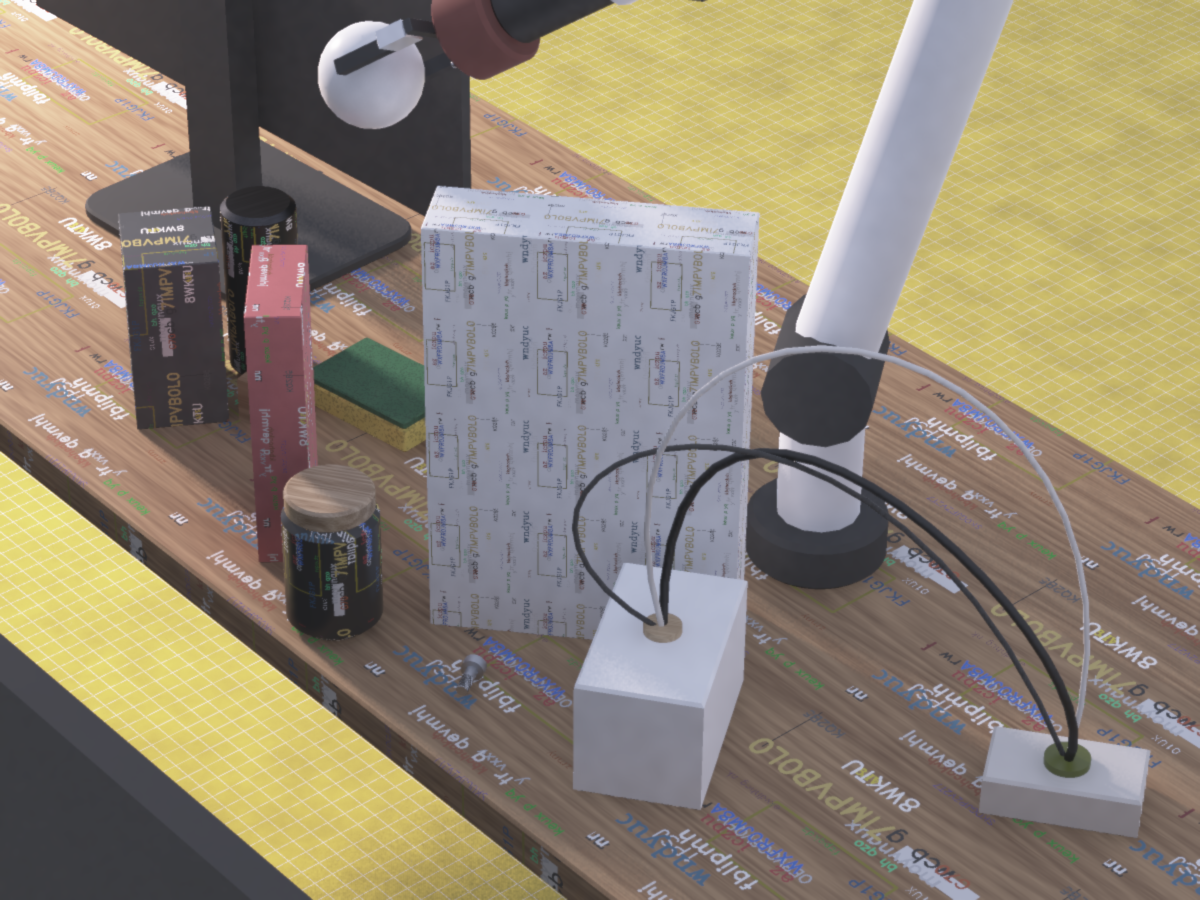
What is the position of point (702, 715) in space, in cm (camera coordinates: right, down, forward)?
(6.0, 15.6, 193.3)

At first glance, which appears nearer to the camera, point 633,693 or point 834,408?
point 633,693

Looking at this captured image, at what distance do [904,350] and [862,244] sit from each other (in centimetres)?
38.4

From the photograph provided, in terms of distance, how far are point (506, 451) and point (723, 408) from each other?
141mm

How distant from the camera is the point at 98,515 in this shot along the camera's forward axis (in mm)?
2249

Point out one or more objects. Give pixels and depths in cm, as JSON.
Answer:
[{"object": "monitor", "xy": [280, 94], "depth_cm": 243.5}, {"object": "sponge", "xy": [374, 392], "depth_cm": 230.3}]

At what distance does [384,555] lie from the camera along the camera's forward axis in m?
2.187

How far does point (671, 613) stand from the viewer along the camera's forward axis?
2003 millimetres

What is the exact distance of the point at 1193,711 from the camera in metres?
2.059

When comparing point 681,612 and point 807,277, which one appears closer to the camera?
point 681,612

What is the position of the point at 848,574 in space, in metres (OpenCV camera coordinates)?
(0.162, 0.081, 2.154)

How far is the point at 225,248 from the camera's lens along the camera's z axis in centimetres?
231.1

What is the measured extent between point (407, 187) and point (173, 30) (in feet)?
0.874

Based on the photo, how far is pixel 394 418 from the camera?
2277 millimetres

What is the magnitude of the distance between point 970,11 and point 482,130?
2.654ft

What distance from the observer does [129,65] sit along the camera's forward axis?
2.760m

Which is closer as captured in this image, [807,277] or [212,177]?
[212,177]

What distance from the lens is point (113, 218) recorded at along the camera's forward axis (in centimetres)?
253.1
